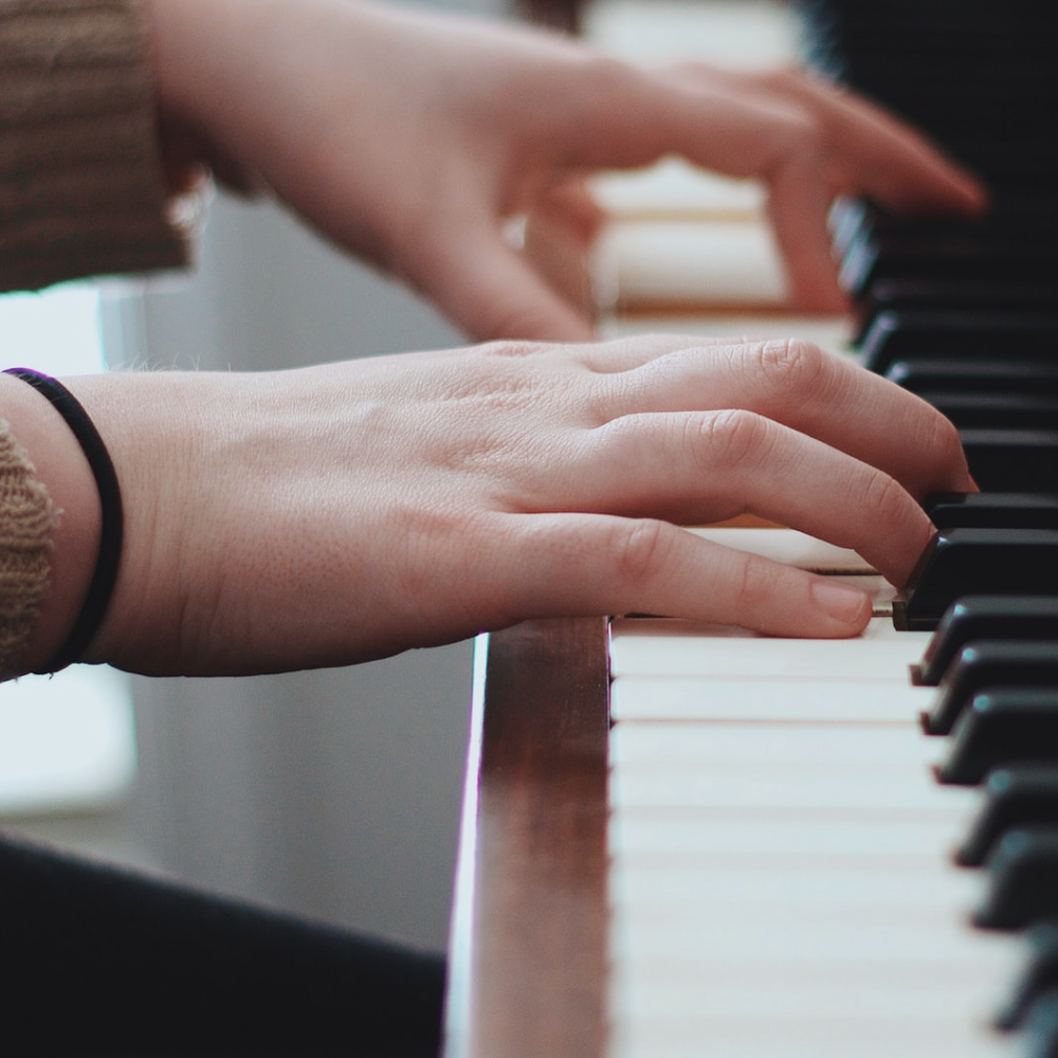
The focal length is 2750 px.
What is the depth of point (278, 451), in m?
0.486
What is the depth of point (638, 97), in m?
0.651
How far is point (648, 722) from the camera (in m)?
0.450
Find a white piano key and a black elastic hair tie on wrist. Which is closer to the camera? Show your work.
White piano key: at (802, 934), depth ~ 39.7 cm
Black elastic hair tie on wrist: at (105, 516), depth ~ 46.7 cm
Compare the depths: 39.7 < 46.7
Closer: white piano key
